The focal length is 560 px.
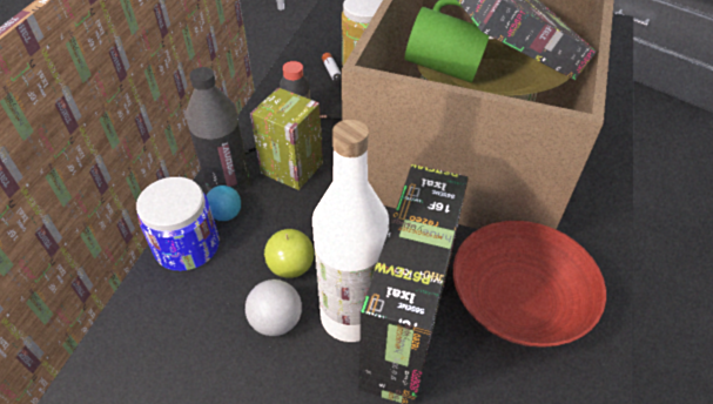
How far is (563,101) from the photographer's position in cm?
97.5

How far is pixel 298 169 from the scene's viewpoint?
0.81 m

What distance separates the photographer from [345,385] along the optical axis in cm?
63.7

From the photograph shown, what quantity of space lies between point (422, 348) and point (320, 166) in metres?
0.42

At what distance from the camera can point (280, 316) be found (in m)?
0.64

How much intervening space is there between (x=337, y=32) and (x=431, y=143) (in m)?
0.51

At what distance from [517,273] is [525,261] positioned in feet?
0.07

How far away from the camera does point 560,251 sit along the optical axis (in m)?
0.73

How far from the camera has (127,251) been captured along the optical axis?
1.22 m

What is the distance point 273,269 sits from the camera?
0.71 meters

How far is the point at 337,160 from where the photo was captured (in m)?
0.49

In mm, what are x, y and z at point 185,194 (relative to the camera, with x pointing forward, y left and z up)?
(704, 215, 9)

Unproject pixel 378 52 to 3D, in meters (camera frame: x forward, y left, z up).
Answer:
(0.778, -0.030, 0.205)

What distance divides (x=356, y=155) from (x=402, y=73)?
53.8cm

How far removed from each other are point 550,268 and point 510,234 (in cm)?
6.8

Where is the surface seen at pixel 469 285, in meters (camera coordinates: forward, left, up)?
(0.709, -0.143, -0.107)

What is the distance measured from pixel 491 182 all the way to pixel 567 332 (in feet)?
0.68

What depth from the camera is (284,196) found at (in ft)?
2.73
